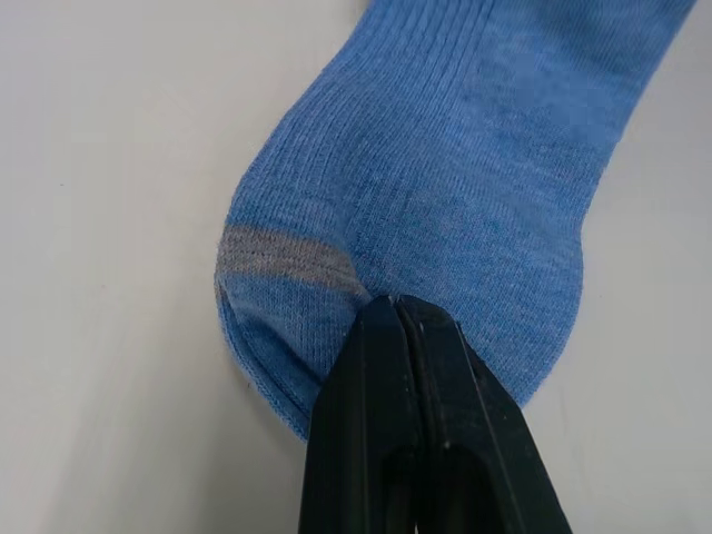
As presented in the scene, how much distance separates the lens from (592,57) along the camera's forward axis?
12.1 centimetres

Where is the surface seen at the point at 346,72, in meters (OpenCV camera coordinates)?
(-0.003, -0.049, 0.110)

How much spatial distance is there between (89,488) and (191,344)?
37mm

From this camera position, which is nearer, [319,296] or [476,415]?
[476,415]

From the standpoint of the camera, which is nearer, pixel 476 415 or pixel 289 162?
pixel 476 415

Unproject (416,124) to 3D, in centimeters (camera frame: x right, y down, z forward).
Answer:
(1.5, -3.5, 10.8)

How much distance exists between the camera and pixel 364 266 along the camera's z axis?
3.72 inches

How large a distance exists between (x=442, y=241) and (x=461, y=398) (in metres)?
0.05

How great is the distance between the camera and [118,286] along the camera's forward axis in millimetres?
107

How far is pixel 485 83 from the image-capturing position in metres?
0.12

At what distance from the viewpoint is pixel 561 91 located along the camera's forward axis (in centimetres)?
11.9

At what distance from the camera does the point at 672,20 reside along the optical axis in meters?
0.13

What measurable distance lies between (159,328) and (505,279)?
0.275ft

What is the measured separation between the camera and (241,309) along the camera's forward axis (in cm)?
8.6

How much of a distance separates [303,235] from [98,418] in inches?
2.52

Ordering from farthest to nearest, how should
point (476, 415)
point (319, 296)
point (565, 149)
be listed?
1. point (565, 149)
2. point (319, 296)
3. point (476, 415)

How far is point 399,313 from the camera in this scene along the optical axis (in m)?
0.08

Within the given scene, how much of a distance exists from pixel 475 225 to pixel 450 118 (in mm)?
29

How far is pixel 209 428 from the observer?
0.322 feet

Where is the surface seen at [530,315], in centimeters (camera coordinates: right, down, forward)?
(4.1, 1.1, 10.3)

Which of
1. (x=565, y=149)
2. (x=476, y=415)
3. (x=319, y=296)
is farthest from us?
(x=565, y=149)

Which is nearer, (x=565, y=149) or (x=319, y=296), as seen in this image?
(x=319, y=296)
